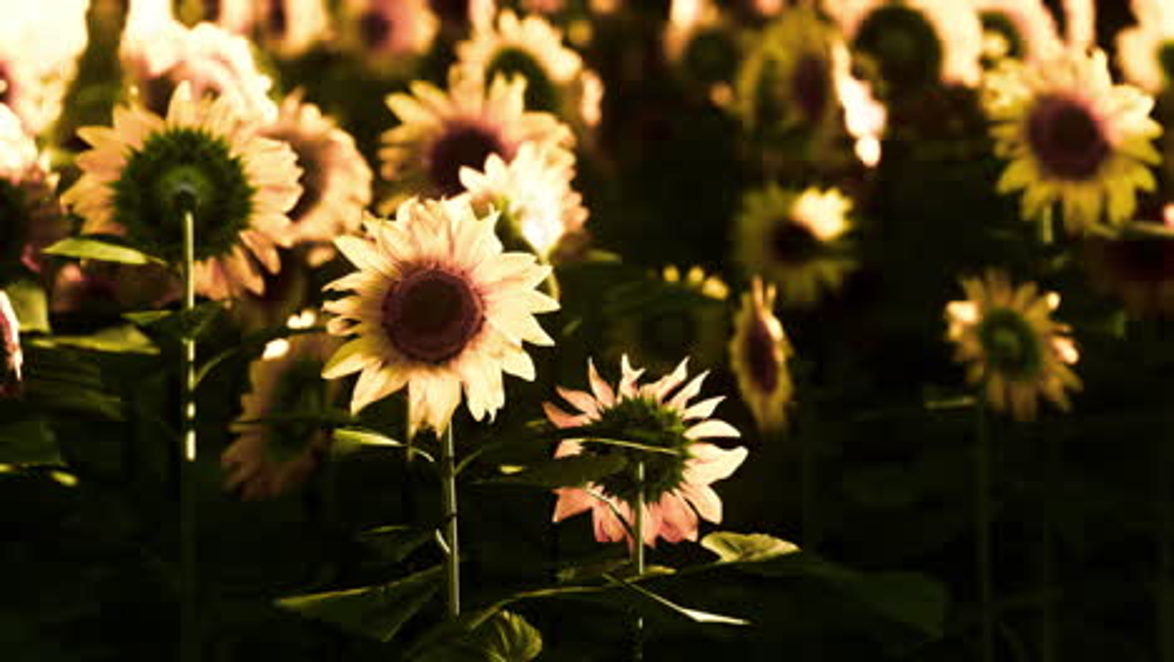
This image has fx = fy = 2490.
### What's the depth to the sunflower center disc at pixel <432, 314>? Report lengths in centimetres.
162.8 cm

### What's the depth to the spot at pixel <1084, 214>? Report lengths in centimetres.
238.9 cm

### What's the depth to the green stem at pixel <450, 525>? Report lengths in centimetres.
165.6 cm

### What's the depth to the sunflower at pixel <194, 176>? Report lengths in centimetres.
184.2 cm

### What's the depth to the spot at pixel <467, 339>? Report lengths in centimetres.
163.9 cm

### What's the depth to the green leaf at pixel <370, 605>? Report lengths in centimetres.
160.1 cm

